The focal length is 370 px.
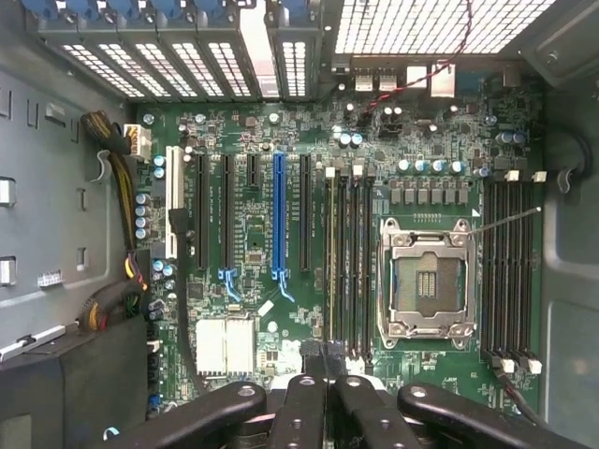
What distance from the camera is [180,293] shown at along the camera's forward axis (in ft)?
0.93

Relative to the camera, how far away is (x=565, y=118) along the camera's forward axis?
265 millimetres

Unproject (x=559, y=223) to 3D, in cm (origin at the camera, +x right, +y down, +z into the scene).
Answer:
(19.9, -0.5, 27.8)

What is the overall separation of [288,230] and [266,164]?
2.18 inches

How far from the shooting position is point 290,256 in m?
0.29

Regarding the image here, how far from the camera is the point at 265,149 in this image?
29.0 cm

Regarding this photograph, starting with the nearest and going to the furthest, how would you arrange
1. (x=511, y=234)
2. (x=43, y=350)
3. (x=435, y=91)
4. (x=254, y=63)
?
(x=43, y=350)
(x=254, y=63)
(x=435, y=91)
(x=511, y=234)

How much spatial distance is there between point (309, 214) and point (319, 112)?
8.1 cm

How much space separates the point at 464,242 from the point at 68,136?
28.4 cm

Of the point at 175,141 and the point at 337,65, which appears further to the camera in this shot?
the point at 175,141

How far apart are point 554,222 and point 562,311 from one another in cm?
6.7

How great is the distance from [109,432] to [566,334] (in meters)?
0.31

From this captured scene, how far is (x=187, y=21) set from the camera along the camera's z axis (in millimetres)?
182

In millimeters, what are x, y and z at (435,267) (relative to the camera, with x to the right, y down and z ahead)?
(107, 30, 287)

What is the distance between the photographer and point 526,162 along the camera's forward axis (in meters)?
0.28

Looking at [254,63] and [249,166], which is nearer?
[254,63]

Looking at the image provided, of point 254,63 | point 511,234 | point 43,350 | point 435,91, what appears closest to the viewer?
point 43,350

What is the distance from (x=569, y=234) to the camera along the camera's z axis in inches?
10.55

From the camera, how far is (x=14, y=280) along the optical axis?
0.591 feet

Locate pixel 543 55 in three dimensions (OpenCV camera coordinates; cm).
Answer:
(15.1, -10.7, 22.4)

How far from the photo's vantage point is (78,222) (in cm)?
23.3

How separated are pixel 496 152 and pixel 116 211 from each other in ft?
0.98

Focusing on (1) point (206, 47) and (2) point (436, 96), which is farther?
(2) point (436, 96)
